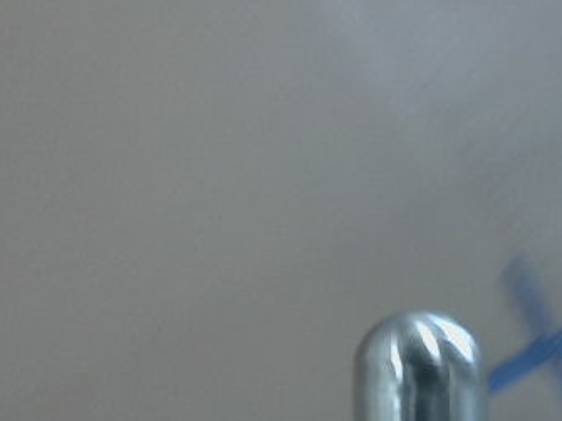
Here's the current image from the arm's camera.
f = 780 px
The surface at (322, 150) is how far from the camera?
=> ~364 mm
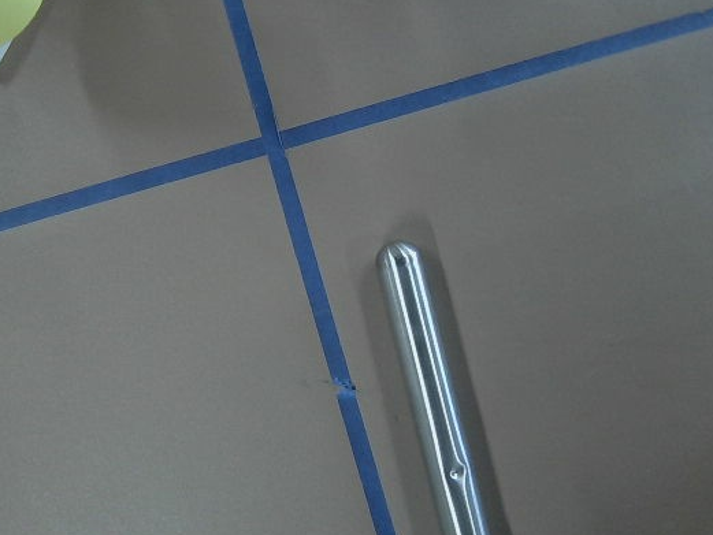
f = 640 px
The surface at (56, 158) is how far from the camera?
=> ~330 mm
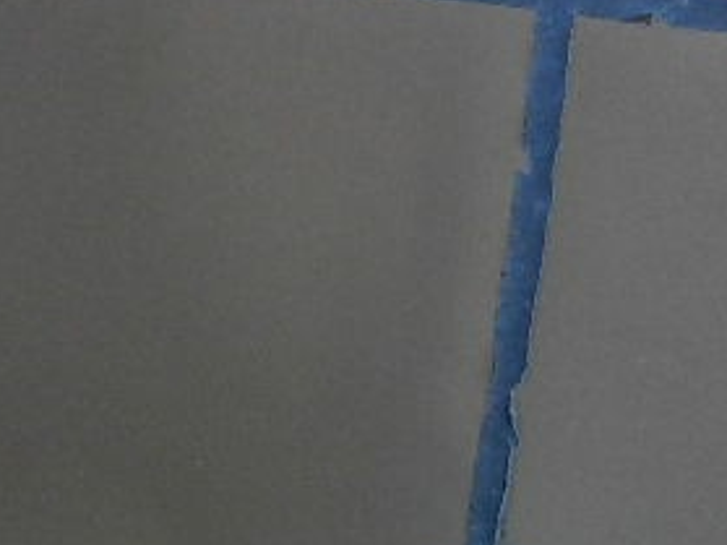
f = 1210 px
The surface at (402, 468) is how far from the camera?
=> ~296 mm
